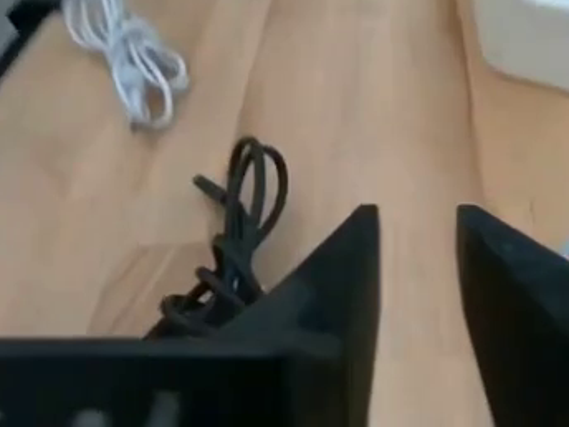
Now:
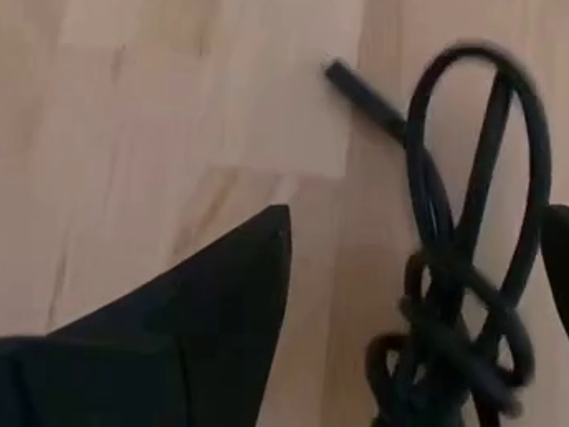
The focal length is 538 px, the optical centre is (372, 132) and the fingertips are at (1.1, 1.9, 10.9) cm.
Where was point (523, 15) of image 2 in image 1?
[326, 144]
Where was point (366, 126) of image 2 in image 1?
[213, 206]
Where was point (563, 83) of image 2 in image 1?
[347, 174]
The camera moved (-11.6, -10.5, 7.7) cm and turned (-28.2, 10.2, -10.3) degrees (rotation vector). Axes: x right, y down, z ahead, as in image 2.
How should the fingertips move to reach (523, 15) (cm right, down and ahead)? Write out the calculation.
Same point in image 1: (326, 144)
Lens distortion: small
Corrected for the turn = (326, 144) rotated by (28.2, -10.2, 10.3) degrees = (238, -165)
Shift in x = 238 − 523 = -285 px
Pixels from centre = 238 − 372 = -134 px
Depth = (focal length × move right − pixels from centre × move ahead) / shift = (538 × (-11.6) − (-134) × 7.7) / (-285) = (-6240.8 − (-1031.8)) / (-285) = -5209 / (-285) = 18.3 cm
Right of the camera = (x − centre x) × depth / focal length = (523 − 372) × 18.3 / 538 = 5.1 cm
Down from the camera = (y − centre y) × depth / focal length = (15 − 132) × 18.3 / 538 = -4.0 cm
Offset = (right, down, depth) − fingertips = (5.1, -4.0, 18.3) − (1.1, 1.9, 10.9) = (4.0, -5.9, 7.4) cm
Is that point where the fingertips would close? no
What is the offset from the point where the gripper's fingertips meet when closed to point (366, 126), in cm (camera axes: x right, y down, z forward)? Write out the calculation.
Same point in image 1: (213, 206)
Lens distortion: small
Corrected for the turn = (213, 206) rotated by (28.2, -10.2, 10.3) degrees = (98, -118)
Shift in x = 98 − 366 = -268 px
Pixels from centre = 98 − 372 = -274 px
Depth = (focal length × move right − pixels from centre × move ahead) / shift = (538 × (-11.6) − (-274) × 7.7) / (-268) = (-6240.8 − (-2109.8)) / (-268) = -4131 / (-268) = 15.4 cm
Right of the camera = (x − centre x) × depth / focal length = (366 − 372) × 15.4 / 538 = -0.2 cm
Down from the camera = (y − centre y) × depth / focal length = (126 − 132) × 15.4 / 538 = -0.2 cm
Offset = (right, down, depth) − fingertips = (-0.2, -0.2, 15.4) − (1.1, 1.9, 10.9) = (-1.3, -2.1, 4.5) cm
Is that point where the fingertips would close? no
